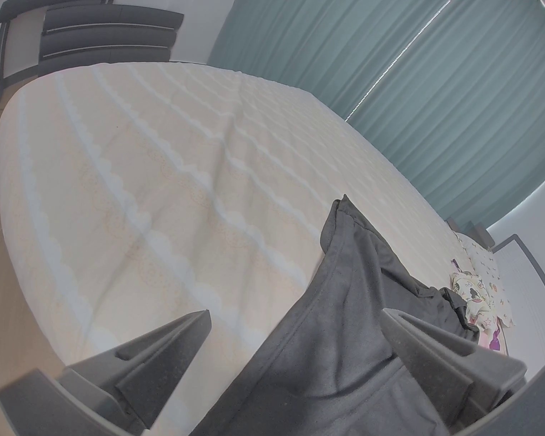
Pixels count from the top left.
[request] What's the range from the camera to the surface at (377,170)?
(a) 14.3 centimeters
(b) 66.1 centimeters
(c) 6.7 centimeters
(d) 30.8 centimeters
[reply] b
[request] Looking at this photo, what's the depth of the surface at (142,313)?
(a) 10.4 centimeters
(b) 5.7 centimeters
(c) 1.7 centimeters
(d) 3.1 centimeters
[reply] a
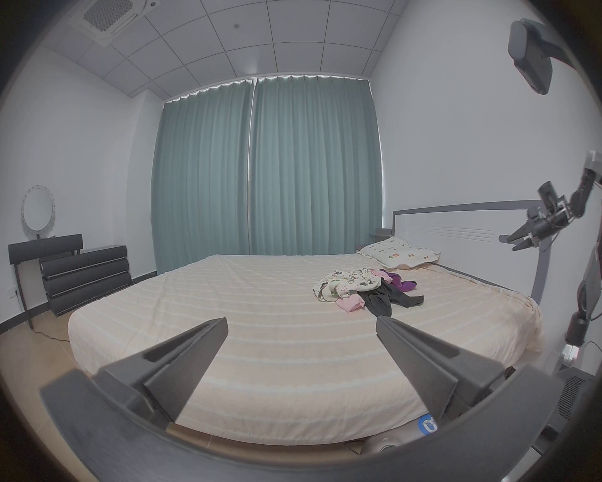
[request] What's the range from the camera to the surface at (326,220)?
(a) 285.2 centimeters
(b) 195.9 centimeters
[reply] b
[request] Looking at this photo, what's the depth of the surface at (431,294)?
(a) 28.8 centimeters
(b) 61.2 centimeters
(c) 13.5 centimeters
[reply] b
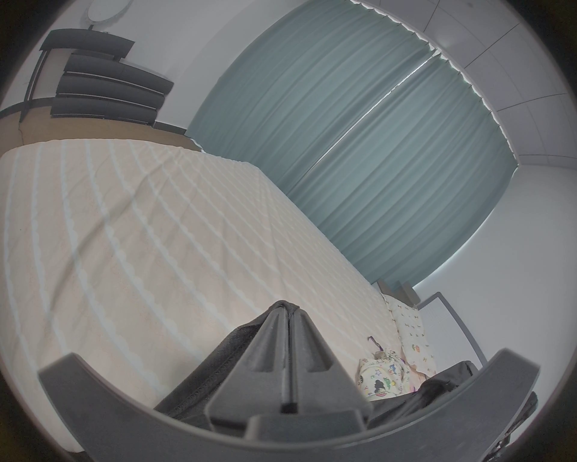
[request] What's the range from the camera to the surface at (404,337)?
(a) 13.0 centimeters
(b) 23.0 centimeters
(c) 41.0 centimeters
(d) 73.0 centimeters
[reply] d
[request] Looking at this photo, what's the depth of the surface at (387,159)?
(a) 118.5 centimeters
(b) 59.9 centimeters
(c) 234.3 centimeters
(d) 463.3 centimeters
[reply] a
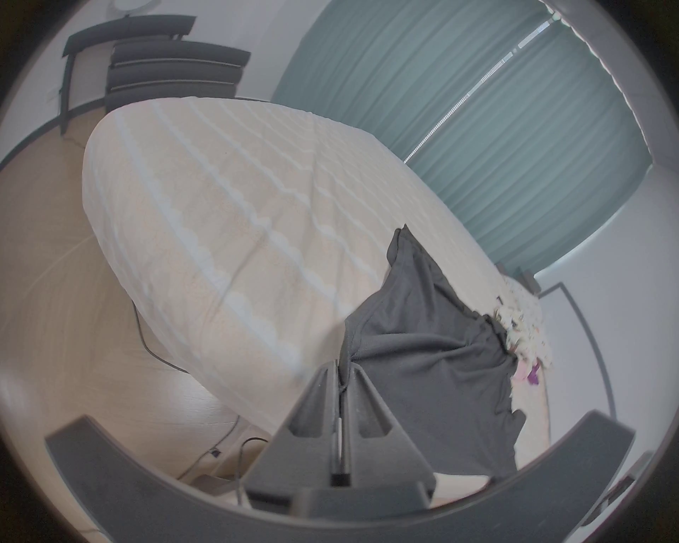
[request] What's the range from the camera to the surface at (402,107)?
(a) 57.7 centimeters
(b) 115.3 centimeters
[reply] b
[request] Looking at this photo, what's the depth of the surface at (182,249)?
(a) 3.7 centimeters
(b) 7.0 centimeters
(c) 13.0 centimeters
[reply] c
